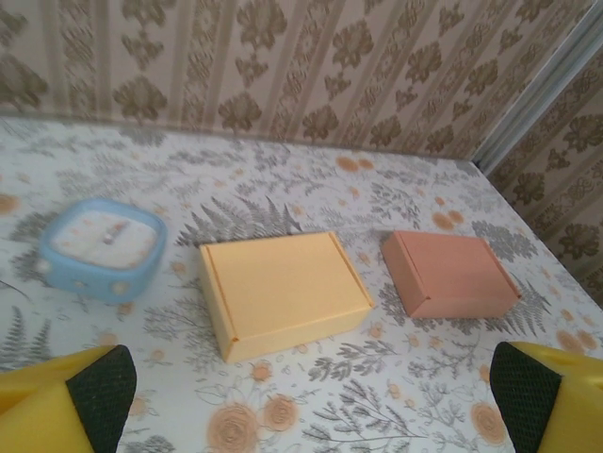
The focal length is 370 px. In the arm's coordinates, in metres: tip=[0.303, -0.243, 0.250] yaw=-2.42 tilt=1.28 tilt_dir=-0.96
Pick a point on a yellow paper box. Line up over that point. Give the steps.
Yellow paper box: at (282, 291)
Spot straight below the gripper: below the image
Offset right in the image ≈ 0.044 m
Offset up in the image ≈ 0.164 m
Image right, in the arm's axes = (cos(yaw), sin(yaw)) = (cos(-2.42), sin(-2.42)) = (-0.751, -0.661)
Image up, in the arm's axes = (-sin(yaw), cos(yaw)) = (0.661, -0.751)
Move = offset right * image right + offset up * image up = 0.044 * (-0.751, -0.661) + 0.164 * (0.661, -0.751) = (0.075, -0.152) m
Target = tip + move = (0.303, -0.243) + (0.075, -0.152) = (0.378, -0.395) m
Distance to move = sqrt(0.075^2 + (-0.152)^2) = 0.169 m
Lined up before the move (within 0.02 m)? 0.169 >= 0.02, so no
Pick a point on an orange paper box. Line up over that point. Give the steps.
Orange paper box: at (450, 275)
Spot straight below the gripper: below the image
Offset right in the image ≈ 0.254 m
Offset up in the image ≈ 0.236 m
Image right, in the arm's axes = (cos(yaw), sin(yaw)) = (cos(-2.42), sin(-2.42)) = (-0.751, -0.661)
Image up, in the arm's axes = (-sin(yaw), cos(yaw)) = (0.661, -0.751)
Move = offset right * image right + offset up * image up = 0.254 * (-0.751, -0.661) + 0.236 * (0.661, -0.751) = (-0.035, -0.345) m
Target = tip + move = (0.303, -0.243) + (-0.035, -0.345) = (0.268, -0.588) m
Distance to move = sqrt((-0.035)^2 + (-0.345)^2) = 0.347 m
Lined up before the move (within 0.02 m)? 0.347 >= 0.02, so no
